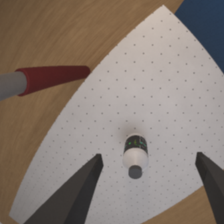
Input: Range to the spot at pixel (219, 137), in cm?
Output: 38.0 centimeters.
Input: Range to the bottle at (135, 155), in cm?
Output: 32.1 centimeters.
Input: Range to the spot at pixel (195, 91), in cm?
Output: 35.8 centimeters.
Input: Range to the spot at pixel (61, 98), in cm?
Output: 109.8 centimeters.
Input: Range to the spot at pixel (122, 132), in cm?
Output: 42.8 centimeters.
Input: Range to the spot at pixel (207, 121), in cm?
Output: 37.4 centimeters.
